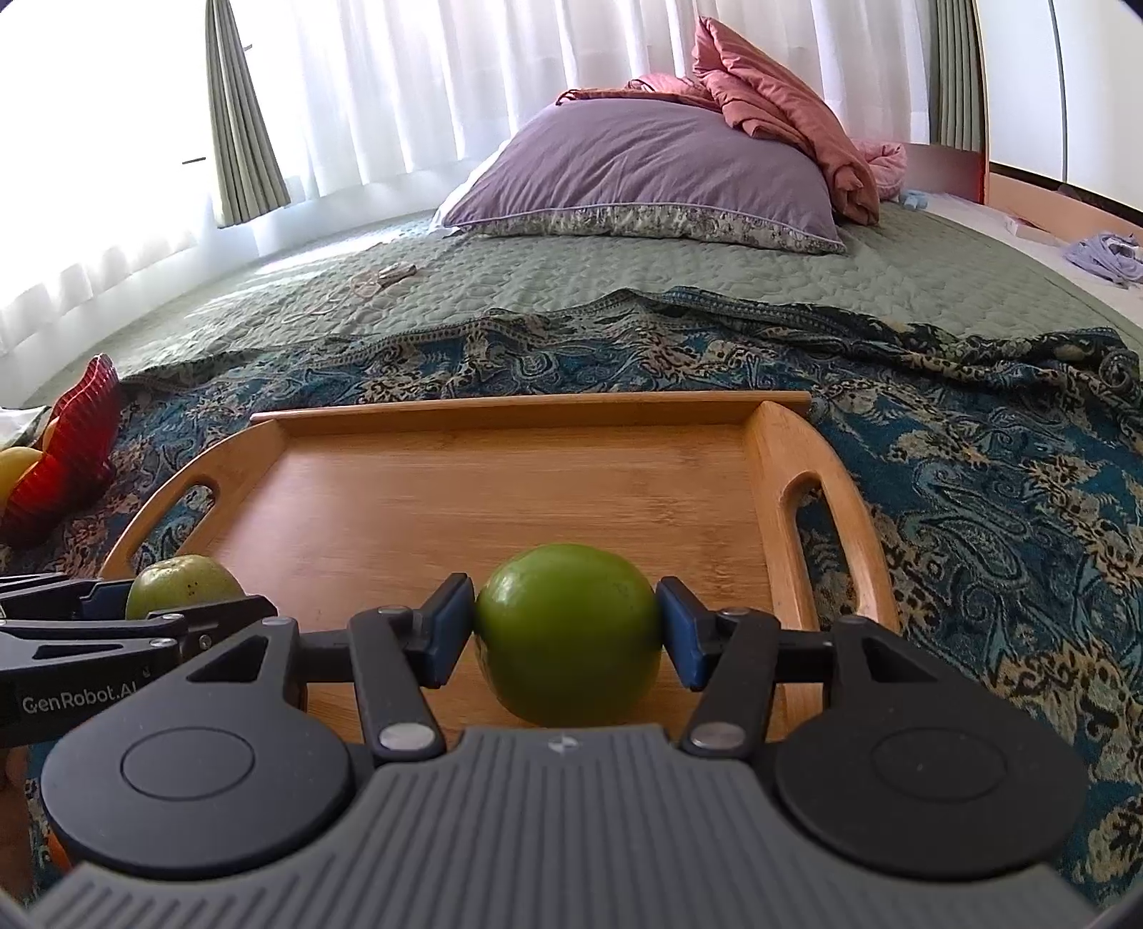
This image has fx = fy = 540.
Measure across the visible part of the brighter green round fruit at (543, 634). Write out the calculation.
Real span ~ 4.3 cm
Endpoints: (478, 637), (661, 631)
Span in pixels = sqrt((661 - 478)**2 + (637 - 631)**2) = 183 px
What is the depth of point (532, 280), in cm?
62.2
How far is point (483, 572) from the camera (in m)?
0.227
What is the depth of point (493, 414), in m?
0.316
